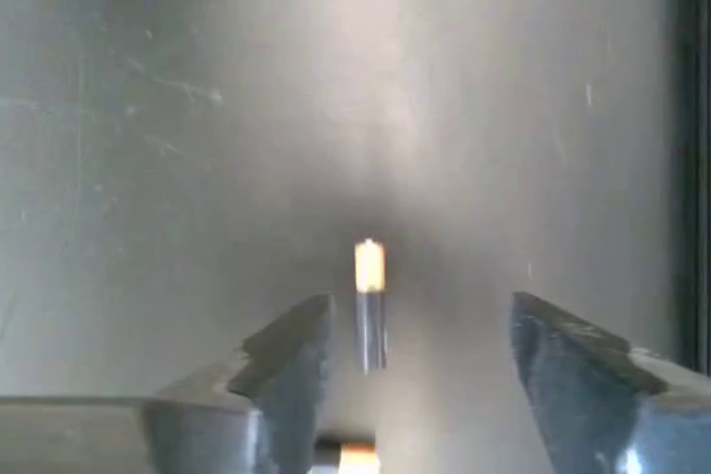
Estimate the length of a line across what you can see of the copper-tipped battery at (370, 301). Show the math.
True size ≈ 4.8 cm
Edge pixels: (369, 238), (372, 370)
Size in the image = sqrt((372 - 369)^2 + (370 - 238)^2) = 132 px
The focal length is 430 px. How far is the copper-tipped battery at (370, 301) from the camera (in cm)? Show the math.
Distance from the camera = focal length * true size / size in the image = 430 * 4.8 / 132 = 15.6 cm
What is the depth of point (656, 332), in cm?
17.2
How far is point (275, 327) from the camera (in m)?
0.083
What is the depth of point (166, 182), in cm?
15.3
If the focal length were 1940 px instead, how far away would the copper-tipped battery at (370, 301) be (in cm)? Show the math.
Distance from the camera = focal length * true size / size in the image = 1940 * 4.8 / 132 = 70.5 cm
